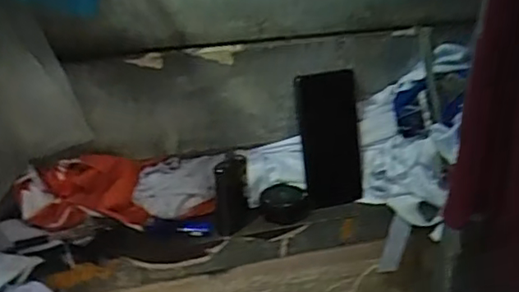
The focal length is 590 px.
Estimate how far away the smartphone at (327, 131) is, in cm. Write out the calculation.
Edges: (323, 72), (334, 206)
Physical size across the line of sight ≈ 17.0 cm
Size in pixels = √((334 - 323)² + (206 - 72)²) = 134 px
Depth = focal length × physical size / size in pixels = 590 × 17.0 / 134 = 74.9 cm
